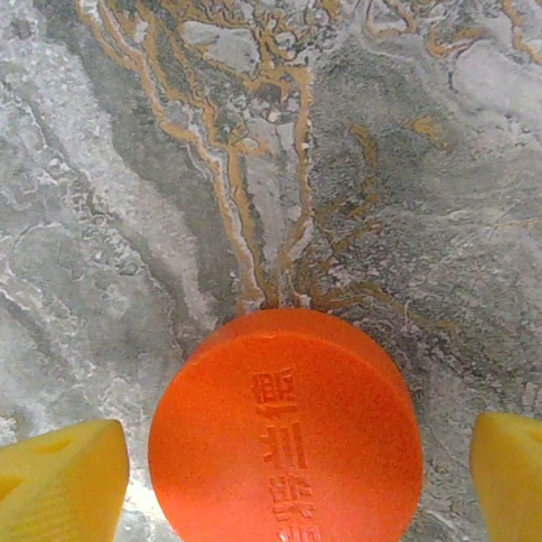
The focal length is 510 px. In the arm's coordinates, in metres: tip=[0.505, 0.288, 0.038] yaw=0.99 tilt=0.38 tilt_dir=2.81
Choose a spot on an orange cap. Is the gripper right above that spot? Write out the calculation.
Orange cap: pixel (287, 446)
Where the gripper would land: (299, 440)
Error right in the picture ≈ -0.001 m
Error up in the picture ≈ 0.003 m
Picture right, in the arm's axes = (cos(yaw), sin(yaw)) = (cos(0.99), sin(0.99)) = (0.549, 0.836)
Picture up, in the arm's axes = (-sin(yaw), cos(yaw)) = (-0.836, 0.549)
Move = error right · picture right + error up · picture up = -0.001 · (0.549, 0.836) + 0.003 · (-0.836, 0.549) = (-0.003, 0.001) m
Goal = tip + move = (0.505, 0.288) + (-0.003, 0.001) = (0.502, 0.289) m
Distance to move = √((-0.003)² + 0.001²) = 0.003 m
Lined up (within 0.02 m)? 0.003 < 0.02, so yes
